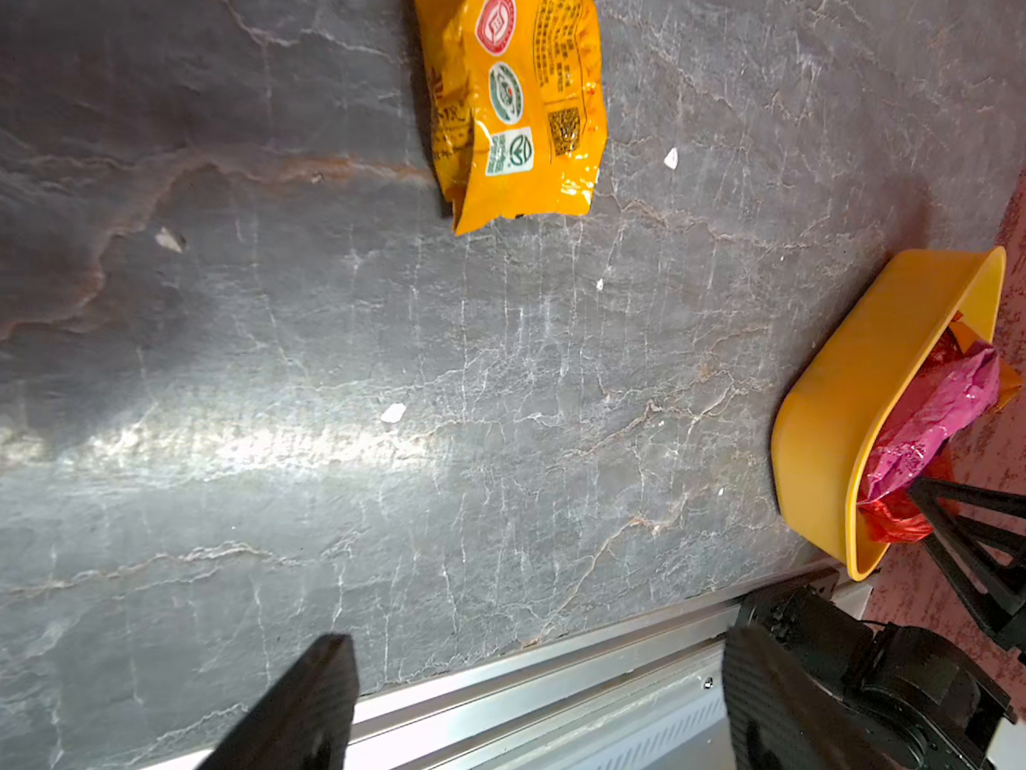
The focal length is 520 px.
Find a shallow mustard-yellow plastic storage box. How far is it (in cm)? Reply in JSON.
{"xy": [854, 379], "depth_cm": 34.3}
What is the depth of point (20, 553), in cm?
12.8
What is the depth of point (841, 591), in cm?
61.6
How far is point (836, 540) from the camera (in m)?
0.359
